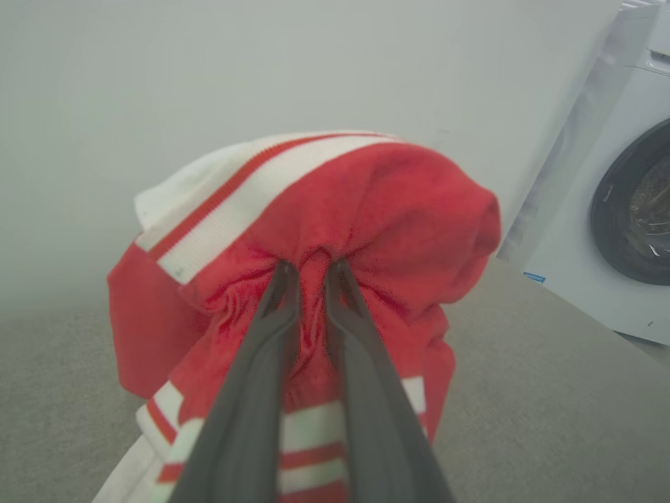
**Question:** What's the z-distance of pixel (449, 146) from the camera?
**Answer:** The depth of pixel (449, 146) is 69.4 cm.

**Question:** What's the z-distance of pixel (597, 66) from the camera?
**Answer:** The depth of pixel (597, 66) is 88.1 cm.

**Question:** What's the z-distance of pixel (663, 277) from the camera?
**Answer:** The depth of pixel (663, 277) is 87.4 cm.

